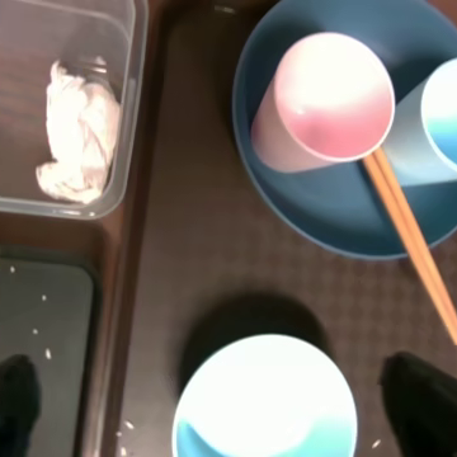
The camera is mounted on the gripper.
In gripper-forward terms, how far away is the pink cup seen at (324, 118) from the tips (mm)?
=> 227 mm.
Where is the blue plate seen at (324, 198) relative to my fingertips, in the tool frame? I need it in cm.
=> Right: 9.2 cm, then down: 4.9 cm, then forward: 23.2 cm.
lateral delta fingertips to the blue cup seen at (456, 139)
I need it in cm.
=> Right: 18.2 cm.
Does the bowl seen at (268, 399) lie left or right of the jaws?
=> Right.
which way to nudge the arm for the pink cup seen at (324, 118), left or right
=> Right.
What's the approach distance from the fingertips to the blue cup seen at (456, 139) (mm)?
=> 227 mm.
